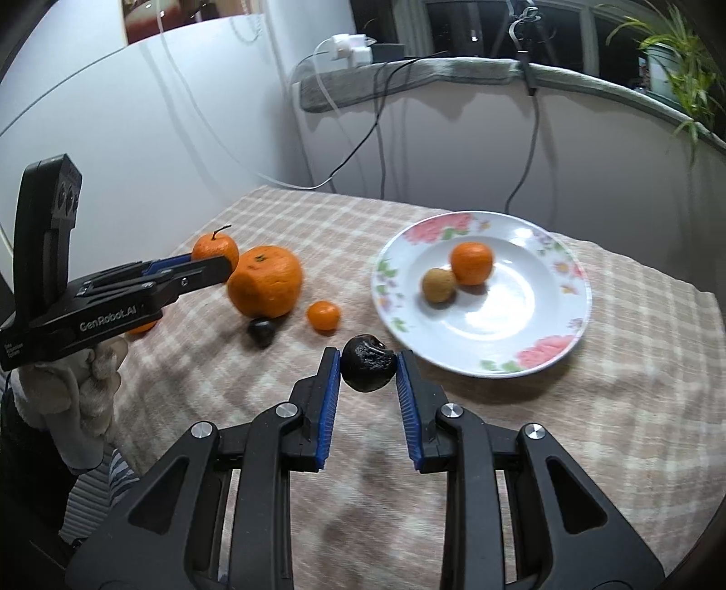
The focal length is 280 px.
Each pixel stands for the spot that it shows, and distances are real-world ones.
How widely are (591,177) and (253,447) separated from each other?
495 millimetres

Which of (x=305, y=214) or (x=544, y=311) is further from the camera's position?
(x=305, y=214)

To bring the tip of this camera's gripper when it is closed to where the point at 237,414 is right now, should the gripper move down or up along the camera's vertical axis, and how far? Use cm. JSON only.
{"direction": "down", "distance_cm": 6.2}

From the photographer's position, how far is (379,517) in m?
0.12

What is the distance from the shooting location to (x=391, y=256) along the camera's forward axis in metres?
0.24

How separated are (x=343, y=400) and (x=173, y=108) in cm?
51.6

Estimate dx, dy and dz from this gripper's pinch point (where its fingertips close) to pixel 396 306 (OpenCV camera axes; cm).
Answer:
(2.2, -2.2, 7.6)

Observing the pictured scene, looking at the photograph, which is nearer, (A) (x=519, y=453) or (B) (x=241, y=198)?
(A) (x=519, y=453)

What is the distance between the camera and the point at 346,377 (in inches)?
4.82

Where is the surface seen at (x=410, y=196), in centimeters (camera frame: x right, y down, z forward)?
(9.2, -18.3, 54.0)

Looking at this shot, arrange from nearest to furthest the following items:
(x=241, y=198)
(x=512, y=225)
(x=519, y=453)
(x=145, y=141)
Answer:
(x=519, y=453) → (x=512, y=225) → (x=145, y=141) → (x=241, y=198)

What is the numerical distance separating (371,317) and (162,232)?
41.2 cm

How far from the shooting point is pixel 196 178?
417 millimetres

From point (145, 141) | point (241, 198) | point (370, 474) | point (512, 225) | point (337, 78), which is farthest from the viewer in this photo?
point (241, 198)

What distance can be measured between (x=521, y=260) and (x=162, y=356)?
14.78 inches

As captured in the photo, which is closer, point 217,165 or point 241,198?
point 217,165

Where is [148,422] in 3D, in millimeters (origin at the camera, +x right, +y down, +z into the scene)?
(-201, 126, 177)

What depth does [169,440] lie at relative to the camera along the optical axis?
0.542 ft

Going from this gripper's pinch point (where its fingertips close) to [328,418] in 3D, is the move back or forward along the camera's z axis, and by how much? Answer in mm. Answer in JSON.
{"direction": "back", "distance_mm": 46}

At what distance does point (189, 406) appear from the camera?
19.0 cm

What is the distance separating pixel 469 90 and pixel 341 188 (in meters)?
0.37

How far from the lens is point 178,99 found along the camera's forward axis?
1.046ft

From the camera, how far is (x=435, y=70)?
0.32 meters

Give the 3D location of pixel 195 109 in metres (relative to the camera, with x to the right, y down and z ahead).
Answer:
(-0.304, -0.318, 0.357)

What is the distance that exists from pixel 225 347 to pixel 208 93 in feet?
1.51

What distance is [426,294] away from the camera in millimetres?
220

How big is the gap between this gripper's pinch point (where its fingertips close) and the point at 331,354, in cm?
2.3
